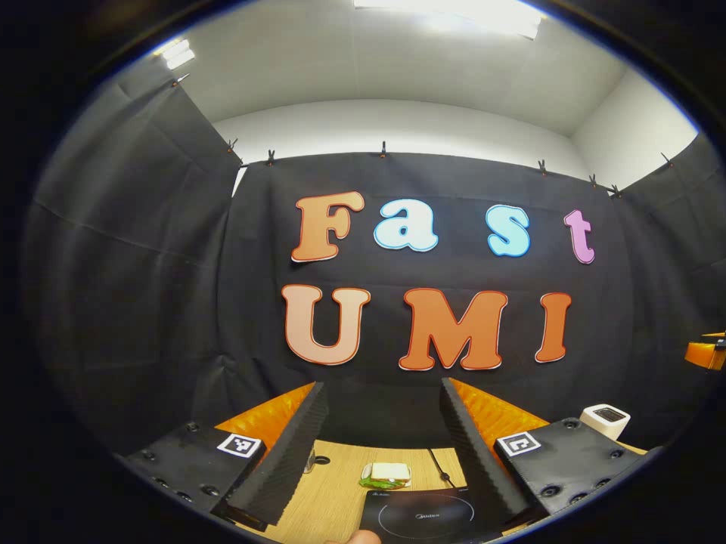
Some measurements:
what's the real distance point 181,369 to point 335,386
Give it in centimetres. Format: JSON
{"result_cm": 52.2}
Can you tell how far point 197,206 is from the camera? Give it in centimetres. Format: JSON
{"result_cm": 71.2}
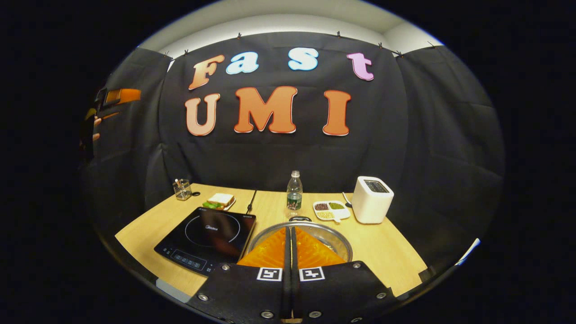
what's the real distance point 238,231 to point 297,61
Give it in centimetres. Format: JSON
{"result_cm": 101.4}
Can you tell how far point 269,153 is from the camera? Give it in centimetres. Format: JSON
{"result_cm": 83.5}
